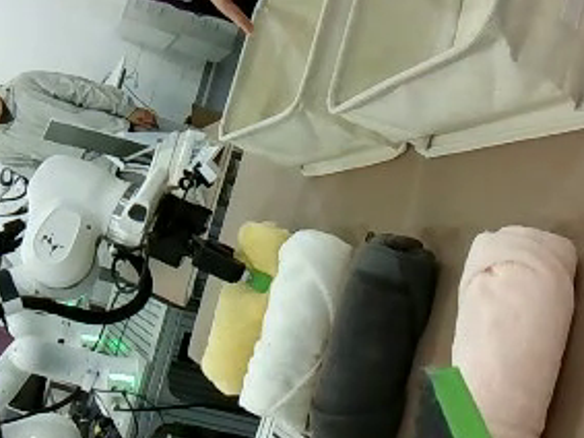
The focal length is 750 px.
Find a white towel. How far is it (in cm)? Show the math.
Pixel: (277, 389)
Edges: (271, 413), (321, 234)
Apparent size = √((321 - 271)² + (413 - 234)²) = 186 px
Actual size ≈ 19.8 cm
Distance from the camera = focal length × actual size / apparent size = 750 × 19.8 / 186 = 79.8 cm
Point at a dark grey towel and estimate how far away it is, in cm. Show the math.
Pixel: (382, 310)
Edges: (330, 340), (412, 362)
Apparent size = √((412 - 330)² + (362 - 340)²) = 85 px
Actual size ≈ 7.5 cm
Distance from the camera = focal length × actual size / apparent size = 750 × 7.5 / 85 = 66.2 cm
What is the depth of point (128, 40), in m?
4.707
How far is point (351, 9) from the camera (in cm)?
74.7
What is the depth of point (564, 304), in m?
0.462
